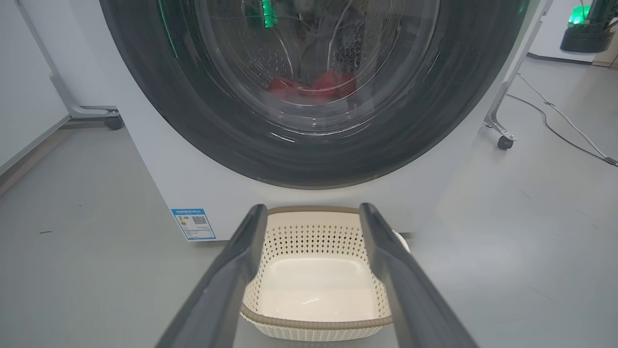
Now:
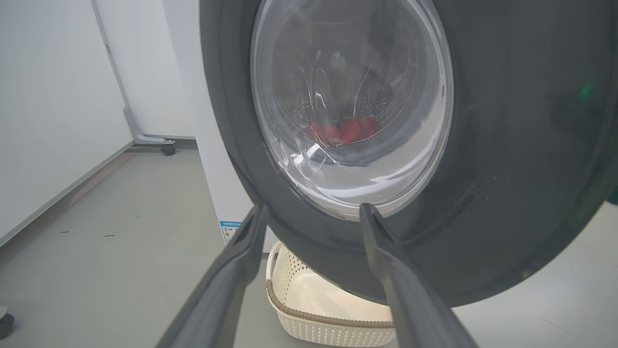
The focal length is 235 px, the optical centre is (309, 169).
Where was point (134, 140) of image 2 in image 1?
[70, 114]
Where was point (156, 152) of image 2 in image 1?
[99, 126]
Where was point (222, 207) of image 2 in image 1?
[171, 193]
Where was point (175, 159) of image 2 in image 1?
[122, 134]
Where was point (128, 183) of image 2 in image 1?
[66, 166]
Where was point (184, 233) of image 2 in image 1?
[135, 223]
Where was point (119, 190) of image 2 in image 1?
[56, 176]
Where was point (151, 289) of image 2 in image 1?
[97, 295]
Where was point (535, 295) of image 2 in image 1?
[522, 263]
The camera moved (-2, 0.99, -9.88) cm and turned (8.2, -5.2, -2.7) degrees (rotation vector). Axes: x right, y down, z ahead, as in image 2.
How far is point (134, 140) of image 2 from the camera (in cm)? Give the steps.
In image 1: (70, 114)
Lens distortion: too large to triangulate
Depth ≈ 104.9 cm
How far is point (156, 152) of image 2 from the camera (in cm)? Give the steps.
In image 1: (99, 126)
Lens distortion: too large to triangulate
Depth ≈ 112.9 cm
